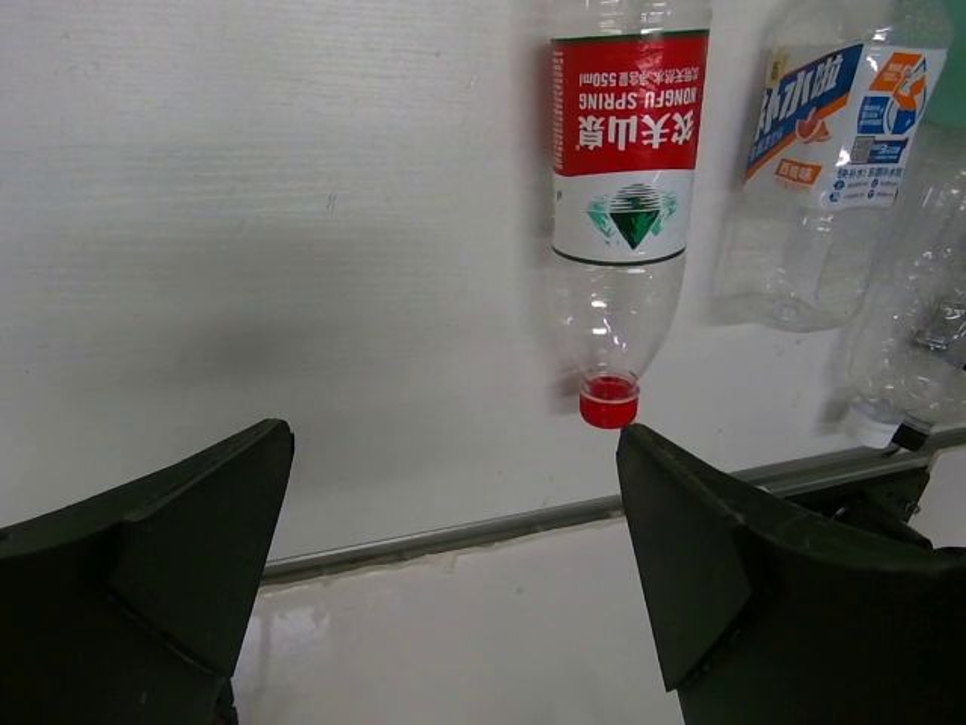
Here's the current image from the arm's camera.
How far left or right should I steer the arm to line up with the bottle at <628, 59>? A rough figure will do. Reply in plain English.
I need to move sideways to line up with the bottle at <628, 59>, and the move is 6 centimeters to the right.
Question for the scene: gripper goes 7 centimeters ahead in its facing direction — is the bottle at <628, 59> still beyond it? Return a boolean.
True
